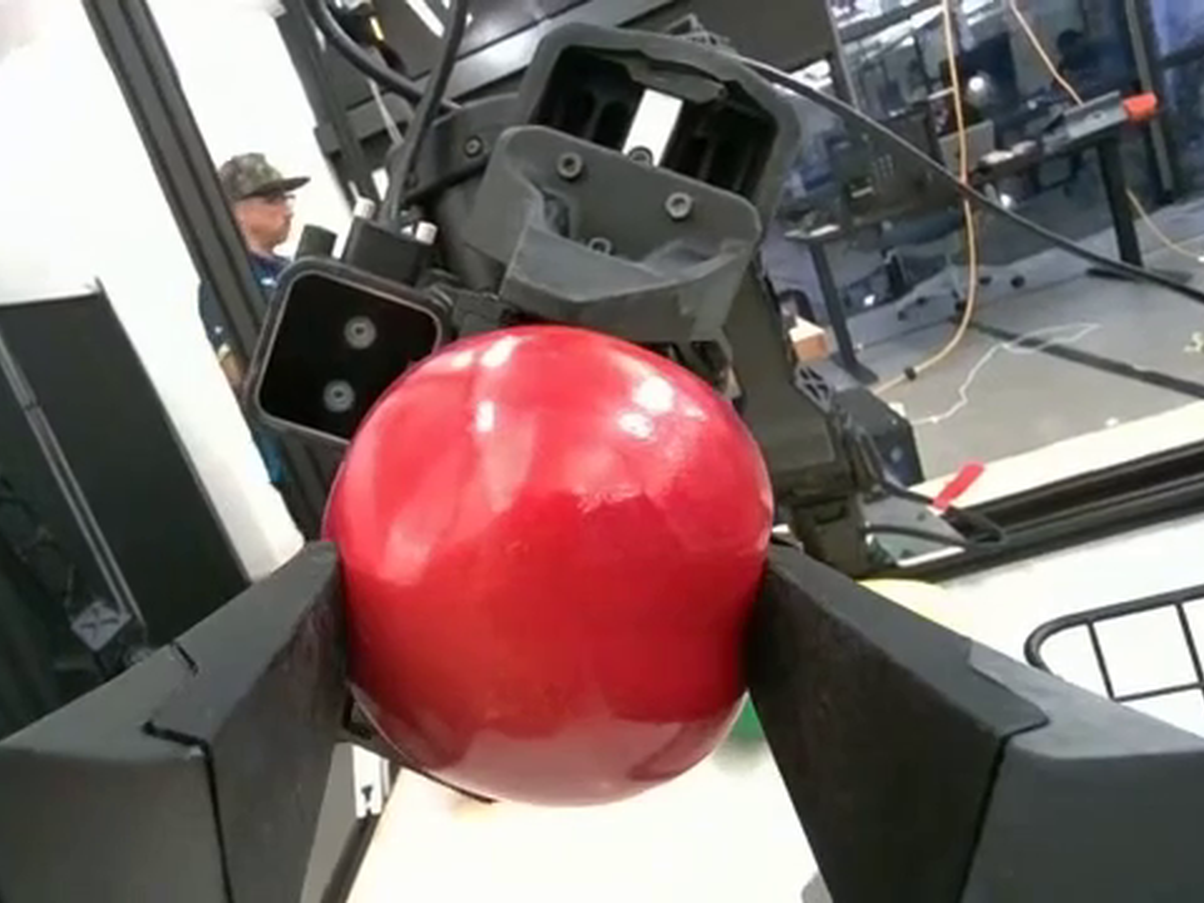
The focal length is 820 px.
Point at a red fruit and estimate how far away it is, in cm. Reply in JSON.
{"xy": [550, 512], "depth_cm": 8.8}
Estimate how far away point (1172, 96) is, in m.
3.88
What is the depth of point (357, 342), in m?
0.23
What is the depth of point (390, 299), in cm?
22.4
